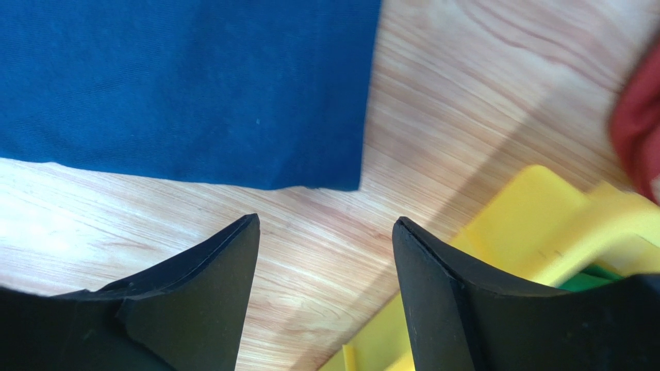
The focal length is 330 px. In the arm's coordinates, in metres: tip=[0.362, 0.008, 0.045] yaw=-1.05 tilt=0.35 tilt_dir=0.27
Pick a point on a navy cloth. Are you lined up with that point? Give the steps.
Navy cloth: at (191, 90)
Spot straight below the gripper: (319, 186)
Error right in the picture ≈ -0.054 m
Error up in the picture ≈ 0.053 m
Picture right, in the arm's axes = (cos(yaw), sin(yaw)) = (cos(-1.05), sin(-1.05)) = (0.498, -0.867)
Picture up, in the arm's axes = (-sin(yaw), cos(yaw)) = (0.867, 0.498)
Move = error right * picture right + error up * picture up = -0.054 * (0.498, -0.867) + 0.053 * (0.867, 0.498) = (0.019, 0.073) m
Goal = tip + move = (0.362, 0.008) + (0.019, 0.073) = (0.381, 0.081) m
Distance to move = sqrt(0.019^2 + 0.073^2) = 0.075 m
Lined up (within 0.02 m)? 0.075 >= 0.02, so no
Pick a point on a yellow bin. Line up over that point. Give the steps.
Yellow bin: at (548, 228)
Spot straight below the gripper: (319, 186)
Error right in the picture ≈ 0.095 m
Error up in the picture ≈ 0.001 m
Picture right, in the arm's axes = (cos(yaw), sin(yaw)) = (cos(-1.05), sin(-1.05)) = (0.498, -0.867)
Picture up, in the arm's axes = (-sin(yaw), cos(yaw)) = (0.867, 0.498)
Move = error right * picture right + error up * picture up = 0.095 * (0.498, -0.867) + 0.001 * (0.867, 0.498) = (0.048, -0.082) m
Goal = tip + move = (0.362, 0.008) + (0.048, -0.082) = (0.410, -0.074) m
Distance to move = sqrt(0.048^2 + (-0.082)^2) = 0.095 m
Lined up before moving (within 0.02 m)? 0.095 >= 0.02, so no
